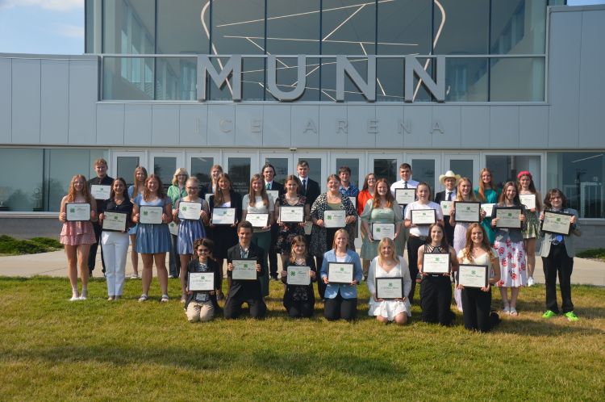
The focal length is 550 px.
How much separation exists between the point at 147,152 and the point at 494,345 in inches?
484

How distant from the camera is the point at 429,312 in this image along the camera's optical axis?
23.3 ft

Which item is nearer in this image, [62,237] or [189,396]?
[189,396]

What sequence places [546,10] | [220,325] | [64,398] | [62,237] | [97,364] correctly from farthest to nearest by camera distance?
1. [546,10]
2. [62,237]
3. [220,325]
4. [97,364]
5. [64,398]

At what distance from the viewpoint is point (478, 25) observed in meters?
17.7

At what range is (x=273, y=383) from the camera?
4832 millimetres

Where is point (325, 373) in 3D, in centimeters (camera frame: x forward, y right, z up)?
(511, 21, -159)

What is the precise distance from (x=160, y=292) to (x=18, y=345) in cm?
308

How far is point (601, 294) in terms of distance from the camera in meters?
9.14

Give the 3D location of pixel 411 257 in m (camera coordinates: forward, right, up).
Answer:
(8.20, 1.62, -0.83)

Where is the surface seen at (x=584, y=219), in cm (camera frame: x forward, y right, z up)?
(1573, 801, -52)

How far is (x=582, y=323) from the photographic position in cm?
716

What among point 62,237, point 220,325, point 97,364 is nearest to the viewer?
point 97,364

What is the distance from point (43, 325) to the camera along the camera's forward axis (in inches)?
267

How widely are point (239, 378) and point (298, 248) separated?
2806 millimetres

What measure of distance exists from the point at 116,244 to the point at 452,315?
4.84 meters

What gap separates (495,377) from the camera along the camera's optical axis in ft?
16.6

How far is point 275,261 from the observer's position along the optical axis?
9750 mm

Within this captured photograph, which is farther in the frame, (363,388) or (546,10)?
(546,10)

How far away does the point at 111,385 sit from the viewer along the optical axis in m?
4.74

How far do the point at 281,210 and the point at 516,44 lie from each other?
11.9m

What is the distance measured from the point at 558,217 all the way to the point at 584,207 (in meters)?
9.52

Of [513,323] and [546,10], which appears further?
[546,10]
